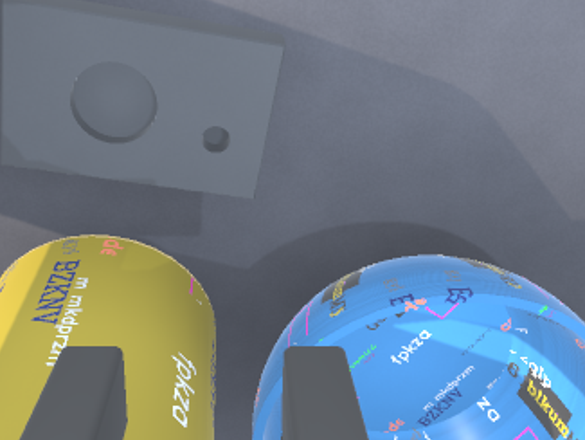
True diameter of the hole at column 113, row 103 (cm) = 2
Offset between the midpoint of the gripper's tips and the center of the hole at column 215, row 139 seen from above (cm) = 2
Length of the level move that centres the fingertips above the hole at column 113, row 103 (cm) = 4
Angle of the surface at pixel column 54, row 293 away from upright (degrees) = 0
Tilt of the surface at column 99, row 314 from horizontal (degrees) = 90
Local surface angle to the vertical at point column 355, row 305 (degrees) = 4
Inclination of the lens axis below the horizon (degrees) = 59
